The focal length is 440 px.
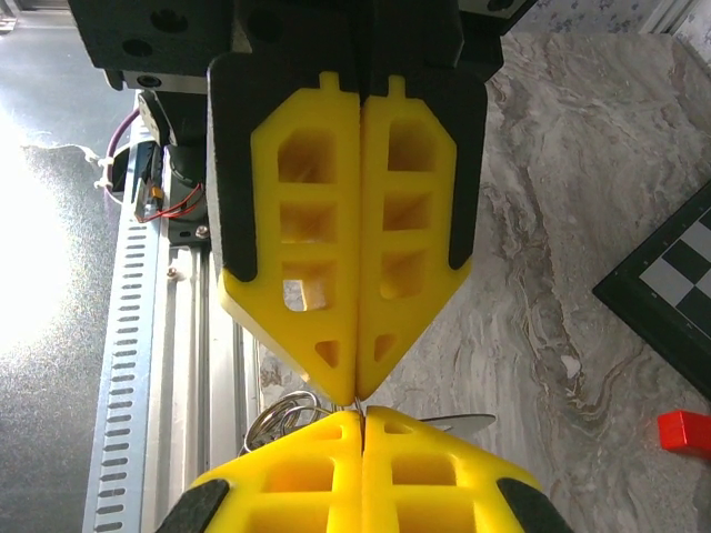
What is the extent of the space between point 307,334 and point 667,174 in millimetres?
639

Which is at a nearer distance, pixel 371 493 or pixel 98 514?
pixel 371 493

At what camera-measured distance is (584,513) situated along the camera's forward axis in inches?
13.78

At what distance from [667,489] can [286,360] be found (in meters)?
0.43

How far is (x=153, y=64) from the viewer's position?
0.10m

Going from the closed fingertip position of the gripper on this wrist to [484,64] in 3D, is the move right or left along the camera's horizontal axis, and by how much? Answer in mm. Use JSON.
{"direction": "right", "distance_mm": 34}

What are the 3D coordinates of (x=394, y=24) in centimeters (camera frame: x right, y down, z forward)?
(0.7, -4.4, 7.8)

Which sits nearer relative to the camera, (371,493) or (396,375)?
(371,493)

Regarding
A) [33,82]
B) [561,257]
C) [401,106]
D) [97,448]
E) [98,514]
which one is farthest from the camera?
[33,82]

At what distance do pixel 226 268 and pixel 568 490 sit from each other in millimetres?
391

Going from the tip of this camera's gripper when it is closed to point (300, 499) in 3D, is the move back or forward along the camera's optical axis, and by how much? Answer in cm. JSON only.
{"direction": "back", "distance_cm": 3.4}

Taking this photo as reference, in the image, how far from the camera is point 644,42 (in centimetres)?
70.3

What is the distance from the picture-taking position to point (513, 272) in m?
0.46

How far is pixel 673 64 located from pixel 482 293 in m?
0.56

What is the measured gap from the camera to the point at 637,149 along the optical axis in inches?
22.54

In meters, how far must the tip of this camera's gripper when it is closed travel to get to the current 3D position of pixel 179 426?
0.31

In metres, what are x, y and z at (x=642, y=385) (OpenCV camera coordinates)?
(0.272, 0.113, 0.409)

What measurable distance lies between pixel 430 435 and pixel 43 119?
1.920 feet

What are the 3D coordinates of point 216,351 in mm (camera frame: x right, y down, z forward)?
(-125, 75, 384)

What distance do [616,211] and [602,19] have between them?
0.45m

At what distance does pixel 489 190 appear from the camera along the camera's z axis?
50.8 centimetres

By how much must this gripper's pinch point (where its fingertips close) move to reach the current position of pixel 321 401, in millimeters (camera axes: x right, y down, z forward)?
(-31, 78, 274)

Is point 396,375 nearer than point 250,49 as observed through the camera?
No

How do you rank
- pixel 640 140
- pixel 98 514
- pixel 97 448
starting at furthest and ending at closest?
pixel 640 140 → pixel 97 448 → pixel 98 514

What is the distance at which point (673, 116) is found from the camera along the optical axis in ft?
2.02

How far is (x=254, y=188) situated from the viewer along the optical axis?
0.07m

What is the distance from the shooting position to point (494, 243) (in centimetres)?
47.2
